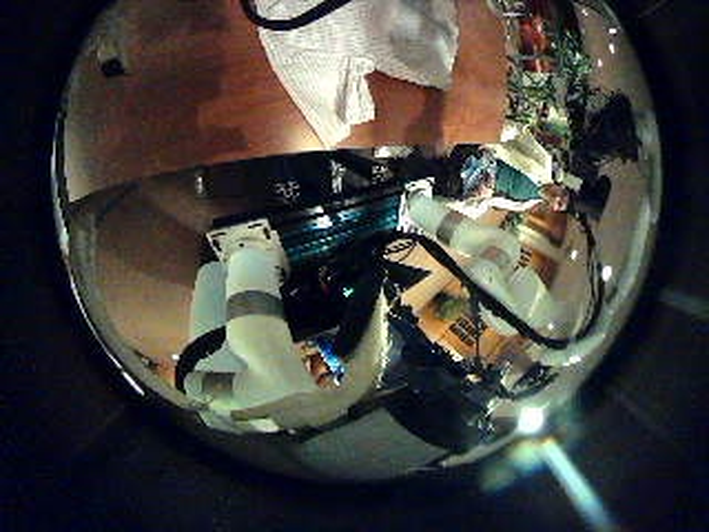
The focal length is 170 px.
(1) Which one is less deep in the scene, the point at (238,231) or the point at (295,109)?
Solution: The point at (295,109), it seems.
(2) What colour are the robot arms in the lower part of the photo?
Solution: White with grey bands
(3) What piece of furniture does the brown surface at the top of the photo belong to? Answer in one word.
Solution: Table
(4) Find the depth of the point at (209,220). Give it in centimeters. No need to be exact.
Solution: Roughly 78 centimeters.
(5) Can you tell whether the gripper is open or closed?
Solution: No, the gripper's fingers can't be clearly seen, so I can't tell whether it is open or closed.
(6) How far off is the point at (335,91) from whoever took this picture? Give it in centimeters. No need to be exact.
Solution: I'd estimate 23 centimeters.
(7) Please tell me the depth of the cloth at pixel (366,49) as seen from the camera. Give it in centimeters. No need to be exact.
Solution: The depth is 22 centimeters.
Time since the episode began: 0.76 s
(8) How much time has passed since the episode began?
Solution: 0.76 s
